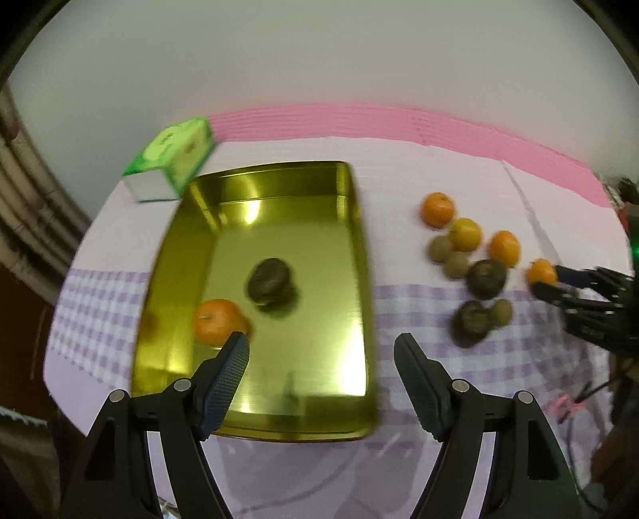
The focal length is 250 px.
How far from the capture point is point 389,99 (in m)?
0.38

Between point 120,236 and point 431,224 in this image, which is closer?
point 431,224

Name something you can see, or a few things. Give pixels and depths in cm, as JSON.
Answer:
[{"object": "gold tin tray", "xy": [350, 278], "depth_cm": 21.6}, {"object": "green tissue pack", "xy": [175, 160], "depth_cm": 25.5}, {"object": "dark brown fruit", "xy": [269, 286], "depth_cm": 18.2}]

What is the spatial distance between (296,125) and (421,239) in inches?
11.14

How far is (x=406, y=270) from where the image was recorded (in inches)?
8.53

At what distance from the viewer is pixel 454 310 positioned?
19.3 cm

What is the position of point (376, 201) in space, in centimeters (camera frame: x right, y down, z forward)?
(6.3, -7.8, 26.2)

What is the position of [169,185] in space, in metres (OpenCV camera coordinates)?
(-0.196, -0.112, 0.263)

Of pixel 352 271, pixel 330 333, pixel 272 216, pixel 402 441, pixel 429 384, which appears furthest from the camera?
pixel 272 216

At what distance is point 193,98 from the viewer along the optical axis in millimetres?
378

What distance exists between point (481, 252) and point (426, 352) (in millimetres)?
131

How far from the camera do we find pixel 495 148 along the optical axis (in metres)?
0.33

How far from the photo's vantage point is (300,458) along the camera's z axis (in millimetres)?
142

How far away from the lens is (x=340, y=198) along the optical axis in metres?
0.26

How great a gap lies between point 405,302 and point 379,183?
6.01 inches

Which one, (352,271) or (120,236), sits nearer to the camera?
(352,271)

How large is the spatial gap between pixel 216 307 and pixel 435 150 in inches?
14.25

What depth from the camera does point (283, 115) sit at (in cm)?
38.2
